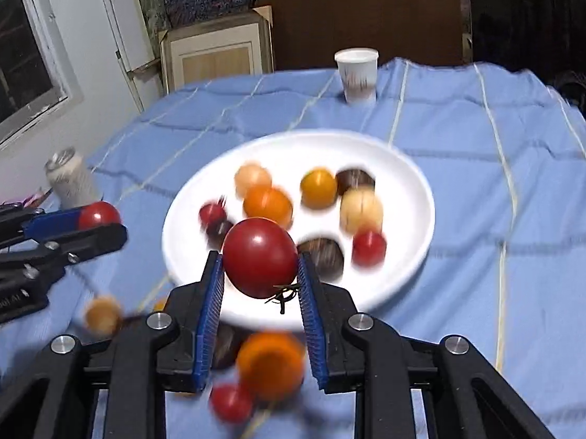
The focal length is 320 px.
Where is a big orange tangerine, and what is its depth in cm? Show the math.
Position in the image: (265, 201)
Opposite edges: (245, 197), (292, 212)
Apparent span = sqrt((292 - 245)**2 + (212 - 197)**2) = 49 px
Real span ~ 4.6 cm
Distance = focal length * real span / apparent span = 320 * 4.6 / 49 = 30.0 cm
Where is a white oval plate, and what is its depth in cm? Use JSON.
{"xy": [289, 154], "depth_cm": 39.4}
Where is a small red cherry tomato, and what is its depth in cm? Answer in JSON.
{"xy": [231, 403], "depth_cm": 17.0}
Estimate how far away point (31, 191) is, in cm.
115.9
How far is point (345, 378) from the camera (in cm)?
6.1
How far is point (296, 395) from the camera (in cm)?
18.5
